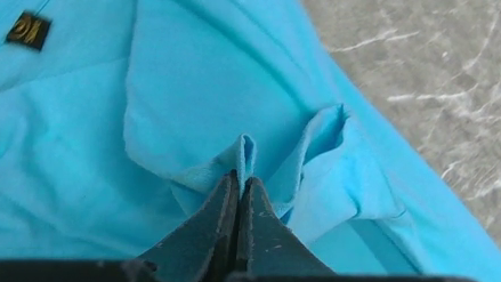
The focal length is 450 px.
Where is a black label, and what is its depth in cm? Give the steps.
Position in the image: (29, 32)
Endpoints: (14, 25), (46, 36)
Span in pixels = sqrt((46 - 14)**2 + (36 - 25)**2) = 34 px
Physical span ~ 1.5 cm
Depth = focal length * physical span / span in pixels = 450 * 1.5 / 34 = 19.9 cm
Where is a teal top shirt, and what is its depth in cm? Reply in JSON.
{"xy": [184, 70], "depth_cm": 23.4}
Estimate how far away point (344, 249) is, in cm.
28.4
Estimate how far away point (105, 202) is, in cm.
22.3
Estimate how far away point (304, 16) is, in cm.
26.9
